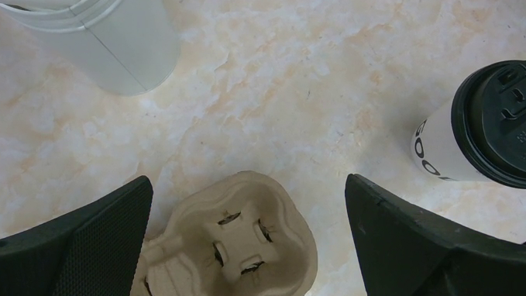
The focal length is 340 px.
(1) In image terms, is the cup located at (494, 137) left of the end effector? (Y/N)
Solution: N
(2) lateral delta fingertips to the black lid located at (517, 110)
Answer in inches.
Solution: 7.0 inches right
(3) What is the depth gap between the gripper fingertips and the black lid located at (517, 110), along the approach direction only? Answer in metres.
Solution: about 0.075 metres
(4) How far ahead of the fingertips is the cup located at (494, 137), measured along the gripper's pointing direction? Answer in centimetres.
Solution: about 5.9 centimetres
